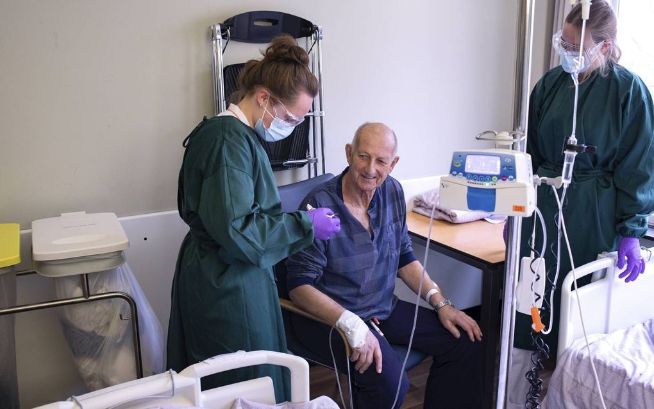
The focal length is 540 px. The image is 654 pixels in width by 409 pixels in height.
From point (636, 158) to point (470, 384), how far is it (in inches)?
36.8

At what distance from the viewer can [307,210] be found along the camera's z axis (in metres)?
1.74

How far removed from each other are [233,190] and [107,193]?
0.99 metres

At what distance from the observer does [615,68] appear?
1.83 metres

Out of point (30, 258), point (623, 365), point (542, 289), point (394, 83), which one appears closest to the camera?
point (542, 289)

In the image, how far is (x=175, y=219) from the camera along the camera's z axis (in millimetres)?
2236

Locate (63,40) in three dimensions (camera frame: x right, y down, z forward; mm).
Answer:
(-949, -590, 1948)

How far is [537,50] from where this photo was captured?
3.00 metres

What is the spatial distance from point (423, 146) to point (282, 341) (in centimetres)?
157

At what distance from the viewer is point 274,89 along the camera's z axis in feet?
4.89

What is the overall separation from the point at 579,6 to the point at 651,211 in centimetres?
74

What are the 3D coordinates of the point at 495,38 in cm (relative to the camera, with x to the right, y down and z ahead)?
(90, -89, 291)

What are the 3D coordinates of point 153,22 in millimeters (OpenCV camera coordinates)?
(-667, -701, 2084)

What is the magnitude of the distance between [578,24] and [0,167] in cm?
201

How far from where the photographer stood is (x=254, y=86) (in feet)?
4.98

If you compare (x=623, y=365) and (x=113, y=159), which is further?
(x=113, y=159)

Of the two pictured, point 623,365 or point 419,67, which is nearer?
point 623,365

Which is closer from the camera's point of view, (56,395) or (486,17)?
(56,395)

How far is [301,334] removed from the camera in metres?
1.82

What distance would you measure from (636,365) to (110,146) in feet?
6.32

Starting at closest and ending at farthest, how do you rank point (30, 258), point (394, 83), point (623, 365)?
point (623, 365) → point (30, 258) → point (394, 83)

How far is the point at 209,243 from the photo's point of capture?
149cm

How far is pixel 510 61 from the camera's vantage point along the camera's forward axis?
9.84 feet
